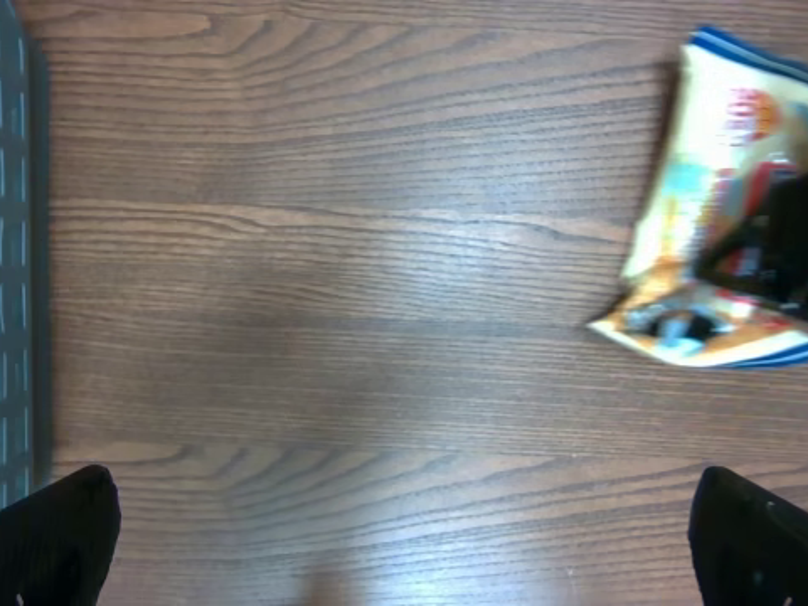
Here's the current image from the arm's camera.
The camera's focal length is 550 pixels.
In a straight line, how far is the snack pouch at (x=760, y=128) from the fingertips? No need to be exact. The distance separating the snack pouch at (x=760, y=128) from the fingertips is 0.38 m.
